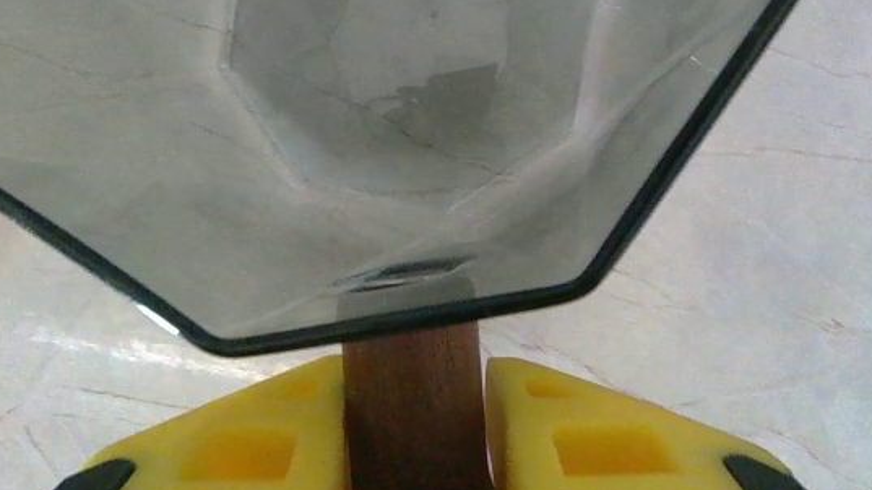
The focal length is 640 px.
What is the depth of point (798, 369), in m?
0.151
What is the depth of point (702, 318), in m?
0.151
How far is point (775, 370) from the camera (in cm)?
15.1
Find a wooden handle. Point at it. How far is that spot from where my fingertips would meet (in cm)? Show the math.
Where the fingertips would meet: pixel (418, 391), depth ~ 9.3 cm
Wooden handle: pixel (421, 481), depth ~ 7.2 cm
Forward = object depth - fingertip depth = 7.2 - 9.3 = -2.1 cm
Right of the fingertips ~ 0.0 cm
Down from the fingertips ~ 0.2 cm
Total distance = sqrt(forward**2 + right**2 + down**2) = sqrt((-2.1)**2 + 0.0**2 + 0.2**2) = 2.1 cm
